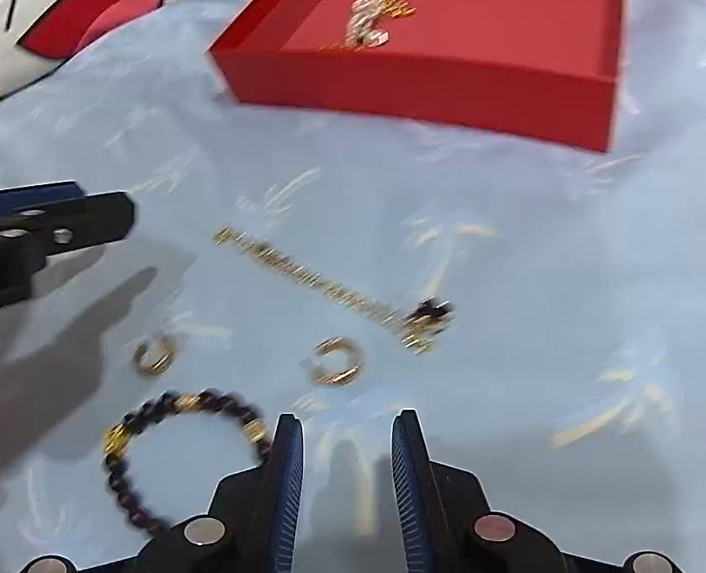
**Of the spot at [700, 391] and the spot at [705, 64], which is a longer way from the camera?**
The spot at [705, 64].

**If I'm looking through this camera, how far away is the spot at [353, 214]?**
23.6 centimeters.

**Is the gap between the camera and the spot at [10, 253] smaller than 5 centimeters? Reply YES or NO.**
NO.

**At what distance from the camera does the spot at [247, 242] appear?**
23.5 centimeters.

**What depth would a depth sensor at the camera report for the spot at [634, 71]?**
26.6 centimeters.

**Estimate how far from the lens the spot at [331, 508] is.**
14.8 centimeters.

